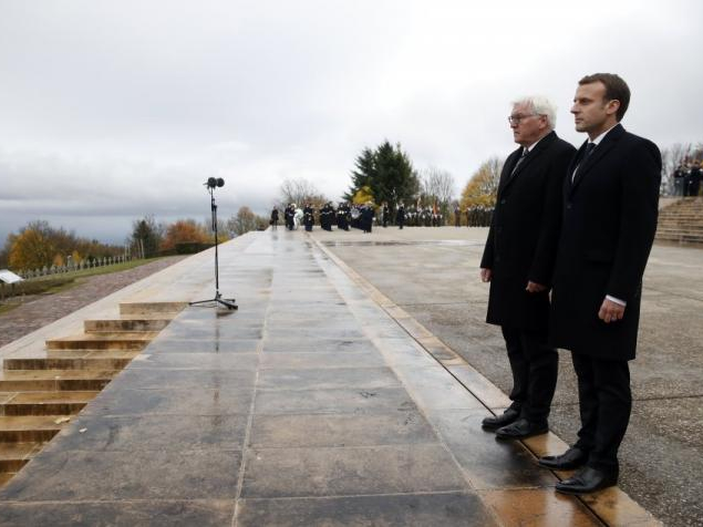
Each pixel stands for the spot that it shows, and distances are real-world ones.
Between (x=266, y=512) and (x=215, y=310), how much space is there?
5.18 m

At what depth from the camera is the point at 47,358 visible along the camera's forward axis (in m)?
5.85

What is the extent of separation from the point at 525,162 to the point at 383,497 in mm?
2112

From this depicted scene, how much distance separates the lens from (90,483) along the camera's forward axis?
2616 mm

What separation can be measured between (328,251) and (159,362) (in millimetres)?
13266

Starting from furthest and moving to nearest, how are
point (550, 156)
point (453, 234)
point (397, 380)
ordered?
point (453, 234) → point (397, 380) → point (550, 156)

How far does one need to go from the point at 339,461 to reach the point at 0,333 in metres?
15.7

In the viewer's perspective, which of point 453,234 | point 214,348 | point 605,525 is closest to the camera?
point 605,525

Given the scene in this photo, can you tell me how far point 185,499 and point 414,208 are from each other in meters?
49.2

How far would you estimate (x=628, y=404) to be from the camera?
8.65ft

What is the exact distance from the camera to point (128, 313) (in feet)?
24.1

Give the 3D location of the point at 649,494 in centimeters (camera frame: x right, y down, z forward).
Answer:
(150, 117, 266)

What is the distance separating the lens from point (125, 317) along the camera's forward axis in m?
7.11

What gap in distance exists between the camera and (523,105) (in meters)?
3.12

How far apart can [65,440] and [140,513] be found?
42.0 inches

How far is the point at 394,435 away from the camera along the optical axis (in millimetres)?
3251

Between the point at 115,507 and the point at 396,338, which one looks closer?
the point at 115,507

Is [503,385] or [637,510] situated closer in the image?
[637,510]

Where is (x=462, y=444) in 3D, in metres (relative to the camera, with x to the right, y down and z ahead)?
(0.67, 1.10, 3.16)

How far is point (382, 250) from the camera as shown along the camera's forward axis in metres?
18.6

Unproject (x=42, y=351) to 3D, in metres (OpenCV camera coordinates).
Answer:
(-3.83, 1.09, 6.27)

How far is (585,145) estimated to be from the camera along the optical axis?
2.83 meters
